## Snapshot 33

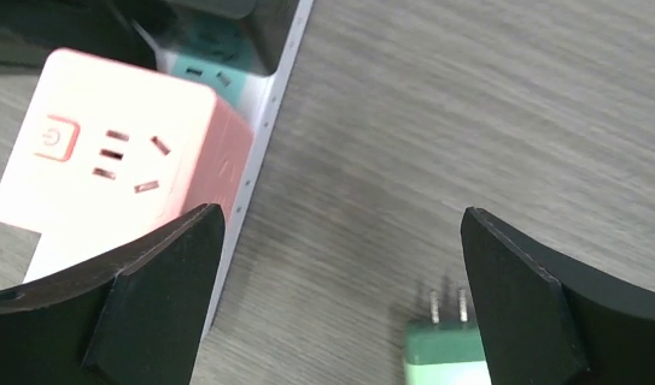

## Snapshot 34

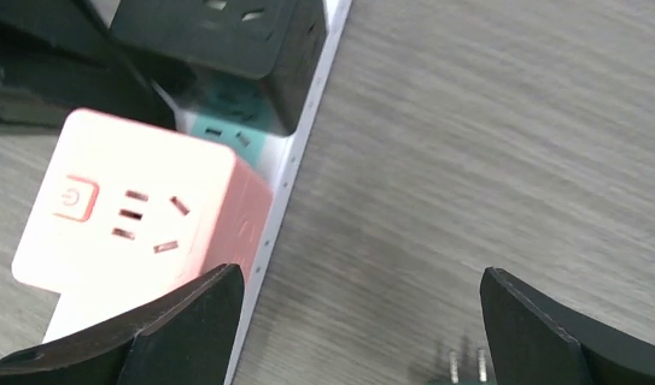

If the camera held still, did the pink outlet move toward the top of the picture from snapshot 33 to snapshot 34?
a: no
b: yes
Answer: a
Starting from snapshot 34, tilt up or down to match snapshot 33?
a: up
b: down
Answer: b
